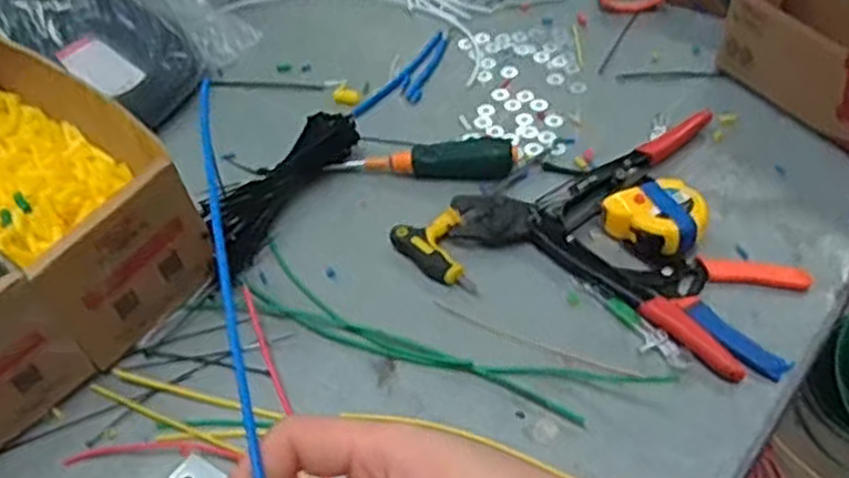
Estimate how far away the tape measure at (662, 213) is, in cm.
66.7
